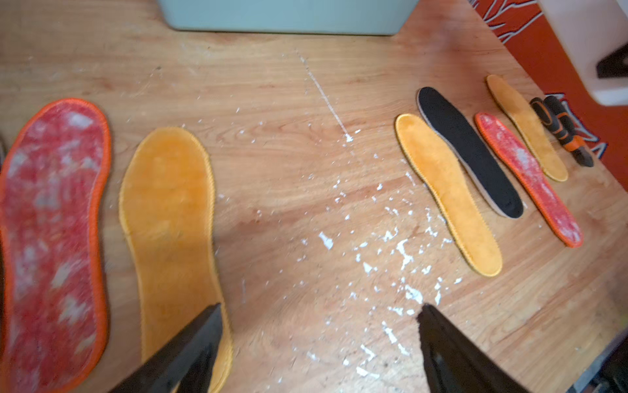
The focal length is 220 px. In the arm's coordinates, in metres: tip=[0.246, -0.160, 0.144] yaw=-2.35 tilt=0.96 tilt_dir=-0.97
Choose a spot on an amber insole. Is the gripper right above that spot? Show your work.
Amber insole: pixel (170, 220)
Going straight down, the gripper lands at: (282, 312)
Error right in the picture ≈ -0.111 m
Error up in the picture ≈ 0.073 m
Picture right, in the arm's axes = (cos(yaw), sin(yaw)) = (cos(-2.35), sin(-2.35)) = (-0.703, -0.711)
Picture up, in the arm's axes = (-sin(yaw), cos(yaw)) = (0.711, -0.703)
Move = error right · picture right + error up · picture up = -0.111 · (-0.703, -0.711) + 0.073 · (0.711, -0.703) = (0.130, 0.028) m
Target = tip + move = (0.246, -0.160) + (0.130, 0.028) = (0.376, -0.132) m
Length of the move = √(0.130² + 0.028²) = 0.133 m
Lined up (within 0.02 m)? 0.133 ≥ 0.02, so no
